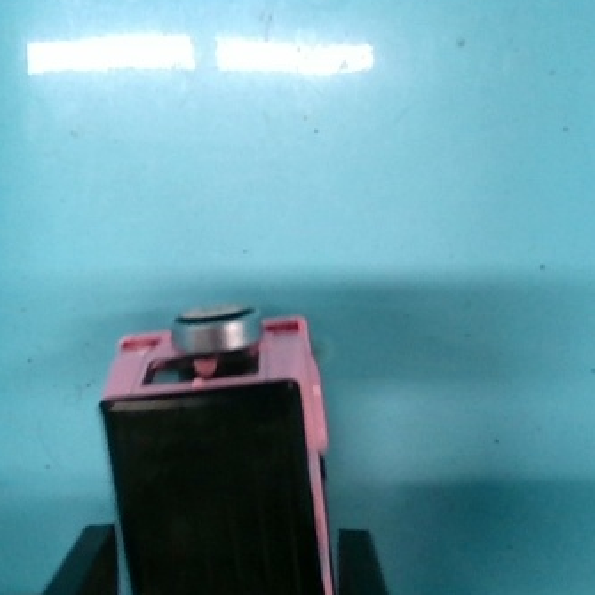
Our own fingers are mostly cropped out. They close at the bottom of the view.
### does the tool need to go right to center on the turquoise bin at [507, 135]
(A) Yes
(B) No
A

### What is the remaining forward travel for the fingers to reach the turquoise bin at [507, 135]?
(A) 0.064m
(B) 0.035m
B

